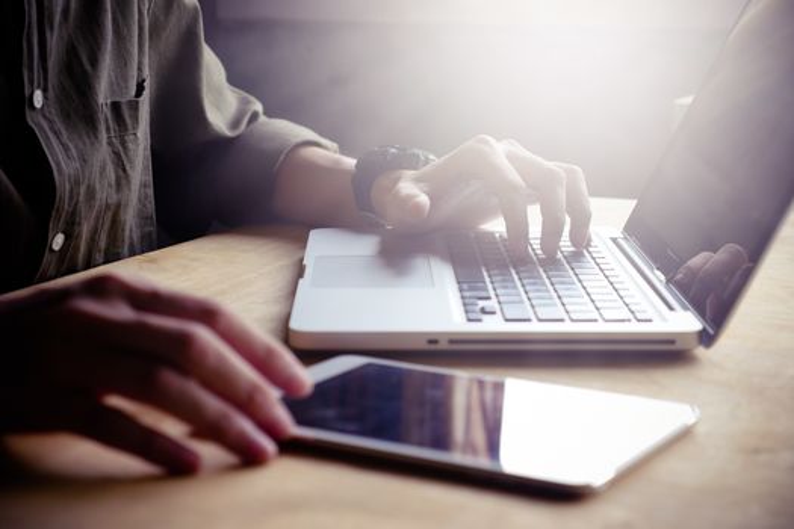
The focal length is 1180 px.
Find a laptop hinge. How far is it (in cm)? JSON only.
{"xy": [658, 280], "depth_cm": 71.2}
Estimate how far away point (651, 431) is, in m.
0.542
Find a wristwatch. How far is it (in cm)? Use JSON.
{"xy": [380, 168], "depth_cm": 90.3}
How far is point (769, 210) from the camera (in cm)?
64.1
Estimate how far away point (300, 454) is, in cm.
52.5
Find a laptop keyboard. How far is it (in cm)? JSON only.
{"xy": [540, 283], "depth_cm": 69.6}
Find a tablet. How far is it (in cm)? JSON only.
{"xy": [483, 422], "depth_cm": 53.7}
